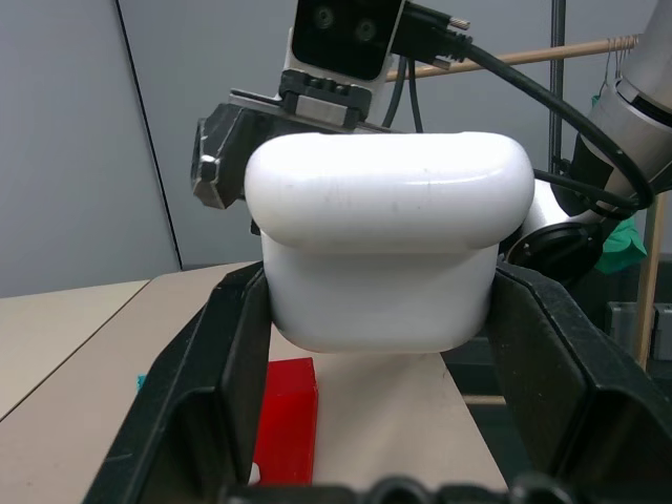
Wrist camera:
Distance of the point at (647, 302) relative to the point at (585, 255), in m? About 0.882 m.
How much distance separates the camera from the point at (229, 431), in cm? About 6.4 cm.
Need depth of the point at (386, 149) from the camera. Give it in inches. About 2.8 in.
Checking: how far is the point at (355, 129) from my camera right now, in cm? About 16.0 cm.
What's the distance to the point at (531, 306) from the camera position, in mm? About 74 mm.
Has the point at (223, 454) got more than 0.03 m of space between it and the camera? Yep.
